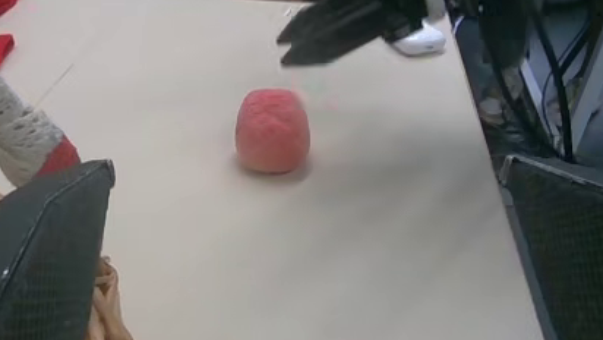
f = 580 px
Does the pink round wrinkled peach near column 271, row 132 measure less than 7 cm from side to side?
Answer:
yep
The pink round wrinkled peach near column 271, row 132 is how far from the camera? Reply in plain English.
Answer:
The z-distance from the camera to the pink round wrinkled peach near column 271, row 132 is 0.417 m.
